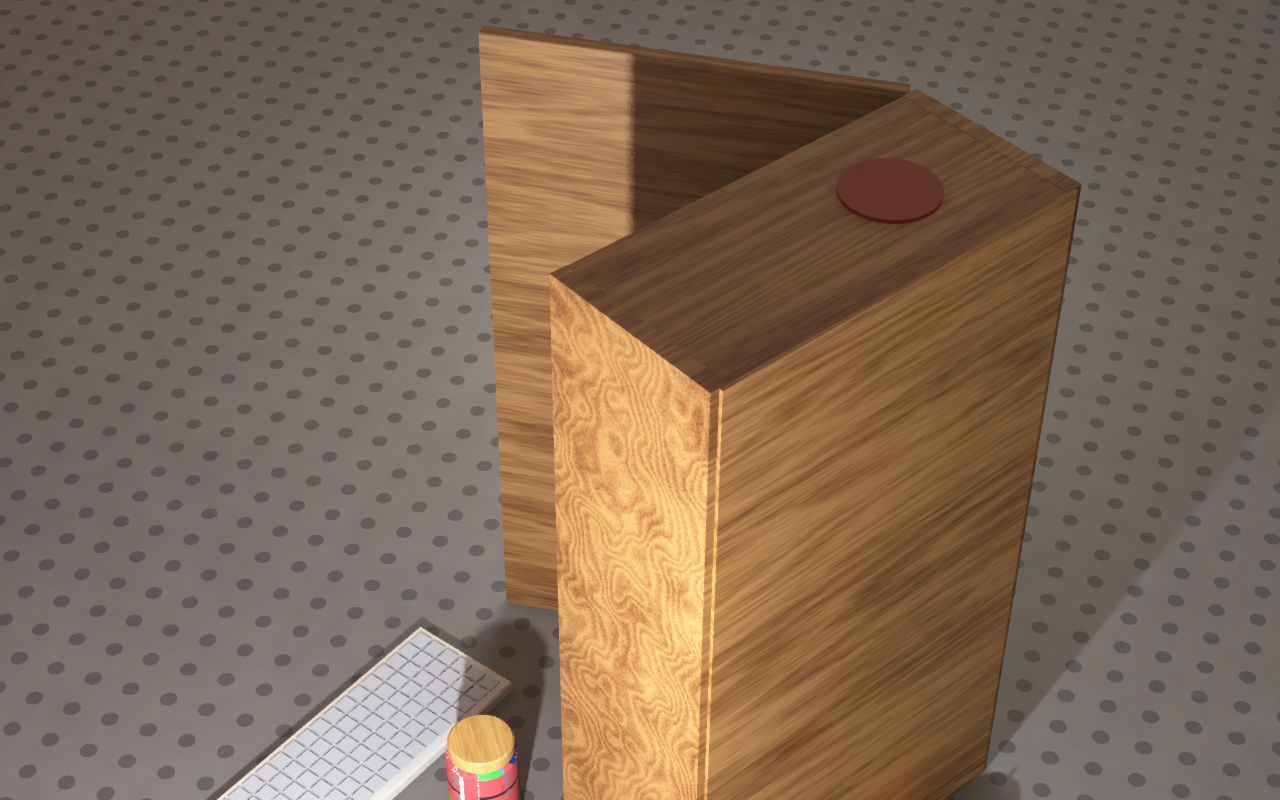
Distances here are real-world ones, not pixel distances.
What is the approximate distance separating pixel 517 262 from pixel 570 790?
0.50 m

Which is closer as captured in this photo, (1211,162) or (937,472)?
(937,472)

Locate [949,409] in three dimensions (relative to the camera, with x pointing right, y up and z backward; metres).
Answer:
(0.253, -0.008, -1.812)

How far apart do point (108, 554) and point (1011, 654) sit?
3.270 ft

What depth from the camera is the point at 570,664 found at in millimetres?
1950

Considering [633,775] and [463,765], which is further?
[463,765]

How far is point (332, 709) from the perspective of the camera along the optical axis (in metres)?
2.27

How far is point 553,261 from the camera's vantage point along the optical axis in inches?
82.31

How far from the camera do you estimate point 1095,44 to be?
3.29 metres

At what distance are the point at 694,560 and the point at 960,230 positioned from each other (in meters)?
0.33

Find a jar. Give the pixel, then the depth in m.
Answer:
(482,760), 2.100 m

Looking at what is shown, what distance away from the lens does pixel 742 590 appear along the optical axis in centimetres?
174.0

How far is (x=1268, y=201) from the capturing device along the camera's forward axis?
2989 mm

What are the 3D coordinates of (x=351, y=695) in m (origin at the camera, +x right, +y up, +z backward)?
(-0.298, -0.305, -2.289)

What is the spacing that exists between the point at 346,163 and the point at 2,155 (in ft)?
1.56

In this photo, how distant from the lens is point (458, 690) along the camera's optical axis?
2.30 metres

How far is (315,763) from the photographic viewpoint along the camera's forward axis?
7.285 feet
